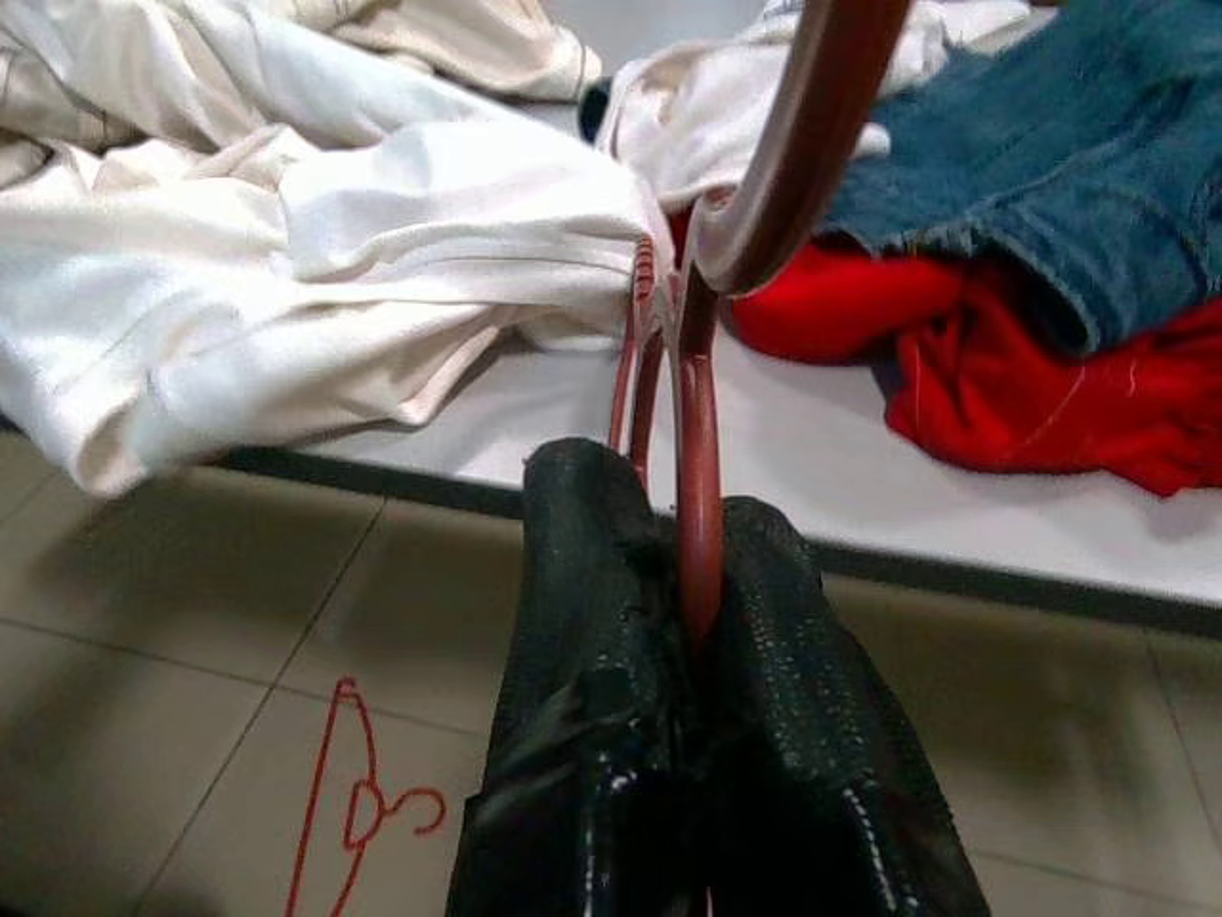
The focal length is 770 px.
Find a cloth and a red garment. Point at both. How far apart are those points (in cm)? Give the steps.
Cloth: pixel (1066, 153), depth ~ 27.8 cm
Red garment: pixel (990, 402), depth ~ 24.3 cm
Gap across the image ~ 10.4 cm
Depth gap = 27.8 - 24.3 = 3.5 cm
Distance = sqrt(gap across the image**2 + depth gap**2) = sqrt(10.4**2 + 3.5**2) = 11.0 cm
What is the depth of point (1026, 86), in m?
0.343
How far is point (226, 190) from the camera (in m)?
0.297
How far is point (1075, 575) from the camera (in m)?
0.224
